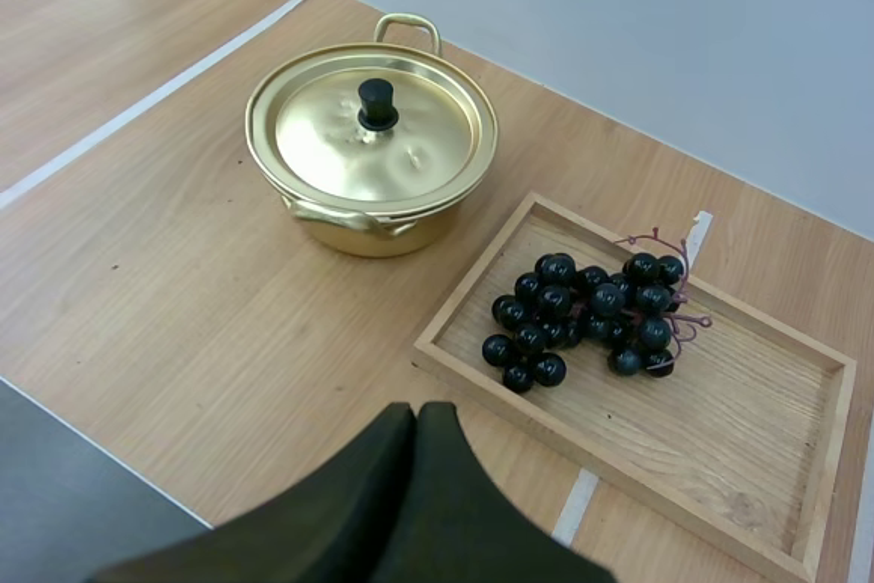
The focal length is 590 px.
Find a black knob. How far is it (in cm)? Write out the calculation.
Pixel: (377, 101)
Opposite edges: (377, 79), (377, 131)
Size in pixels = 131 - 79 = 52 px
Physical size ≈ 3.3 cm
Depth = focal length * physical size / size in pixels = 590 * 3.3 / 52 = 37.4 cm
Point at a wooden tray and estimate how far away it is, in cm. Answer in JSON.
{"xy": [752, 446], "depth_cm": 37.1}
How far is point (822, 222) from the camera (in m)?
0.503
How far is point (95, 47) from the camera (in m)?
0.510
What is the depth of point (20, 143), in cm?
44.1
